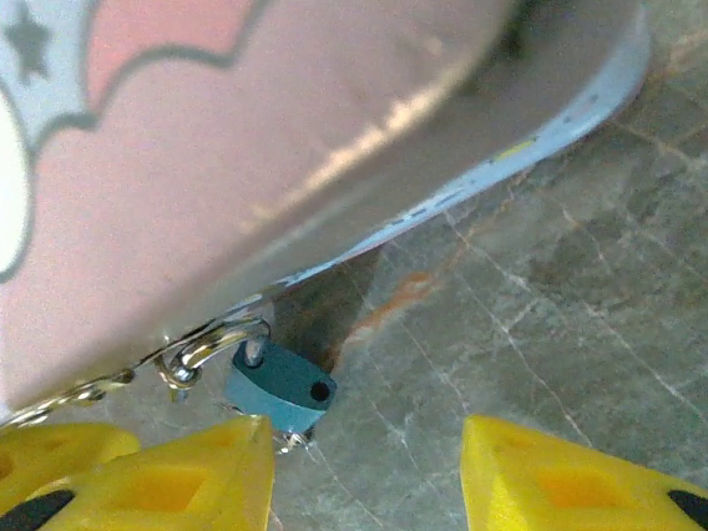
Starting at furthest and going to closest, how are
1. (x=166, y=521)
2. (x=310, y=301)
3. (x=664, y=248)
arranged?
(x=310, y=301) > (x=664, y=248) > (x=166, y=521)

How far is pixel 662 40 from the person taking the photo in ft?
0.243

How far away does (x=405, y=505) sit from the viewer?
123 mm

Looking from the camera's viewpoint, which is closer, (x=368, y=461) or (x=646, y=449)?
(x=646, y=449)

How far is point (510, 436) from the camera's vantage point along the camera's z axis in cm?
8.1

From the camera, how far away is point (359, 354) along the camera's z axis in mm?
121

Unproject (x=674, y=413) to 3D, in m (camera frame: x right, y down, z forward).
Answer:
(0.057, 0.026, 0.084)

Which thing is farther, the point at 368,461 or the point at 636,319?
the point at 368,461

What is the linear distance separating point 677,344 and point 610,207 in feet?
0.086

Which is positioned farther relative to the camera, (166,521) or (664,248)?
(664,248)

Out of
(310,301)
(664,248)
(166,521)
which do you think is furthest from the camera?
(310,301)

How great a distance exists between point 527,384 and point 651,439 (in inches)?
0.91

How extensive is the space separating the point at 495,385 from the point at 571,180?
4.5 centimetres

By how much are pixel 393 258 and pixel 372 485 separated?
62 mm

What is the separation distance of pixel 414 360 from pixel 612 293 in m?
0.045

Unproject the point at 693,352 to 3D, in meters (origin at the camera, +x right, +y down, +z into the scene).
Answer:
(0.058, 0.015, 0.081)

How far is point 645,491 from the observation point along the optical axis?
63 mm

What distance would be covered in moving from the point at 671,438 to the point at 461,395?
4.0 cm

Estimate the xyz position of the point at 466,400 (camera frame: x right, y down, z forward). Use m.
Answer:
(0.025, 0.030, 0.107)

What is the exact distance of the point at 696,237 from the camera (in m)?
0.077

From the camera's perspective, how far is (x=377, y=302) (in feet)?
0.375

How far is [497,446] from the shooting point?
0.250 feet

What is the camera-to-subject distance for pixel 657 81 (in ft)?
0.248
